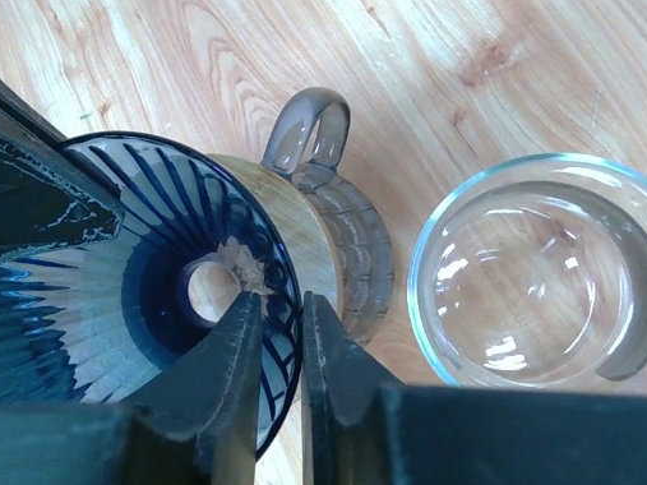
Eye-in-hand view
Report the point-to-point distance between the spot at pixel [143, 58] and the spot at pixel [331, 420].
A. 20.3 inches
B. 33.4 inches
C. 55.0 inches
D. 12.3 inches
D
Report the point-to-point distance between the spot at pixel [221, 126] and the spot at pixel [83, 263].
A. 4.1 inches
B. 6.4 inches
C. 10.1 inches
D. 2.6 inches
B
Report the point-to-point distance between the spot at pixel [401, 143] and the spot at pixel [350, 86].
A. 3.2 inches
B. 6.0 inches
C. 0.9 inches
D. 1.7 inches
D
